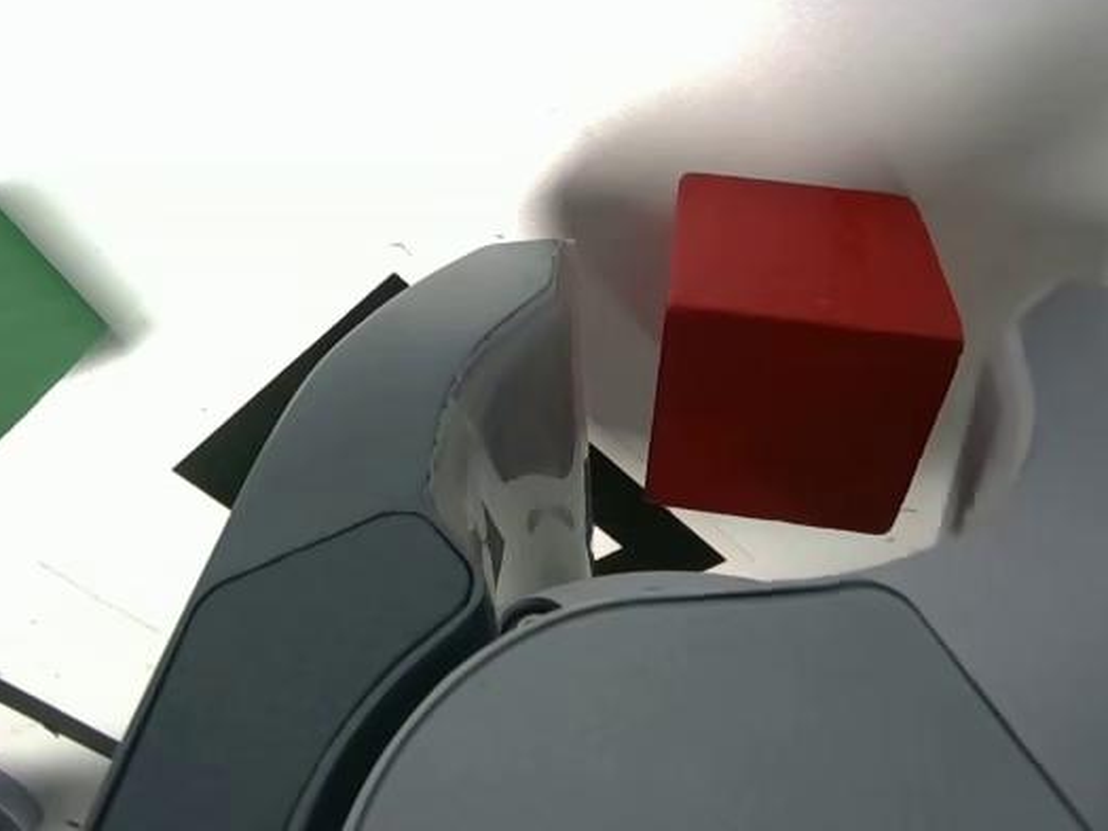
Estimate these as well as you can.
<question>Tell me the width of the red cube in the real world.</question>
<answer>~3.9 cm.</answer>
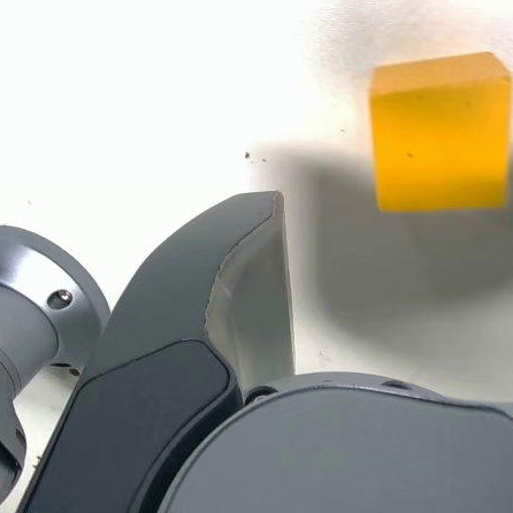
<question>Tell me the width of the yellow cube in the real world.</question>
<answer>~3.9 cm.</answer>
